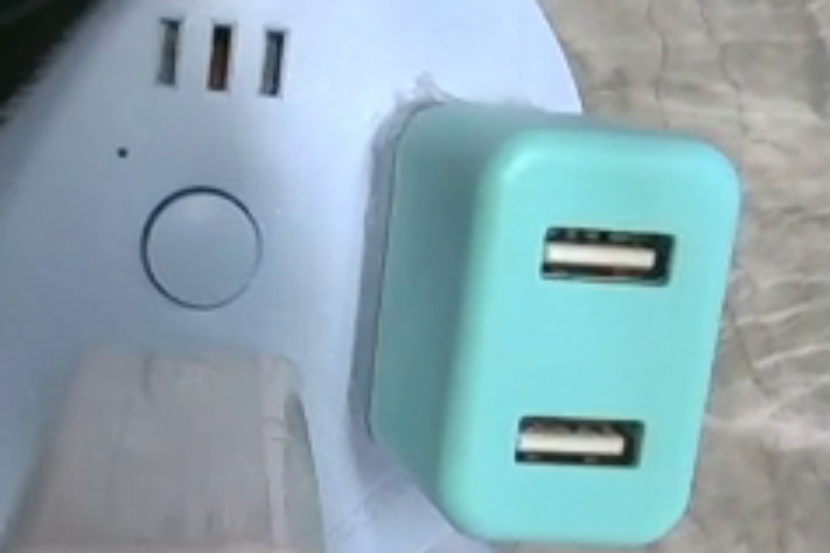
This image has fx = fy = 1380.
breadth of the teal USB charger - 4cm
distant one of the teal USB charger, the round white power socket - the round white power socket
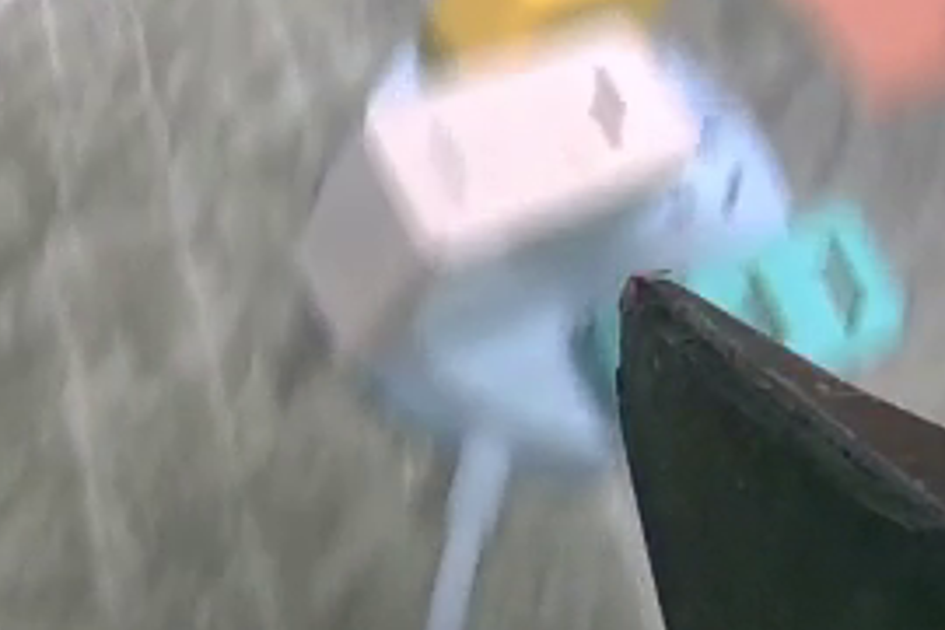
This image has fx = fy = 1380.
breadth of the white adapter - 3cm
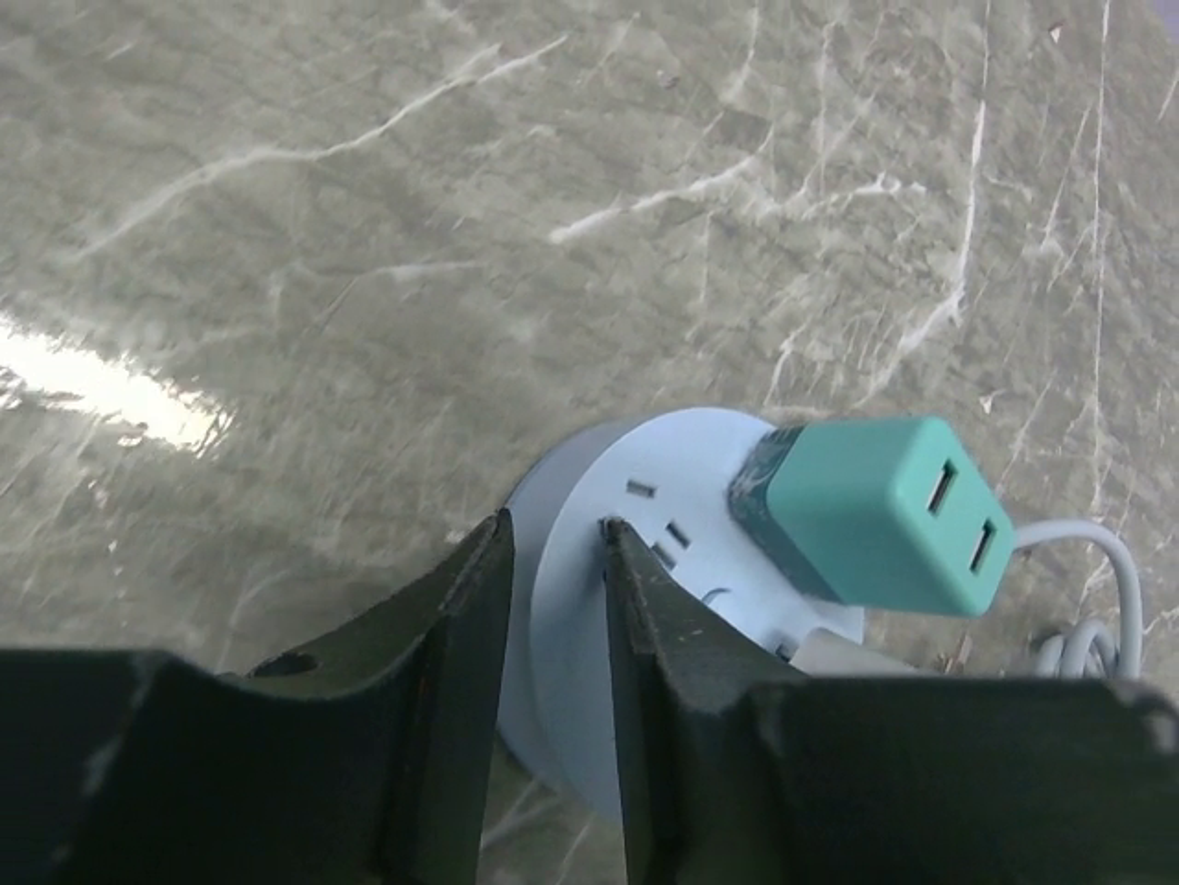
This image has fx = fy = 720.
breadth of the plug at 874,511 - 6cm
